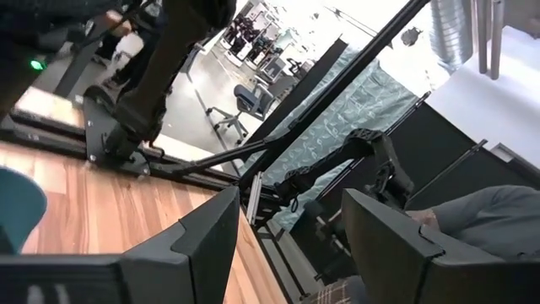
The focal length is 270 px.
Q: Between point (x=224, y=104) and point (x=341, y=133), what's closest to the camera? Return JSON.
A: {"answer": "point (x=341, y=133)"}
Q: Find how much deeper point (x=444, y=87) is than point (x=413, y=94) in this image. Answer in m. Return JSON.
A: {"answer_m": 1.03}
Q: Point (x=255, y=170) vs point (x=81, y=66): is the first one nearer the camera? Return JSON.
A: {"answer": true}
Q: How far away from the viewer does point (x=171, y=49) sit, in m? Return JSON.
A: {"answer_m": 0.41}
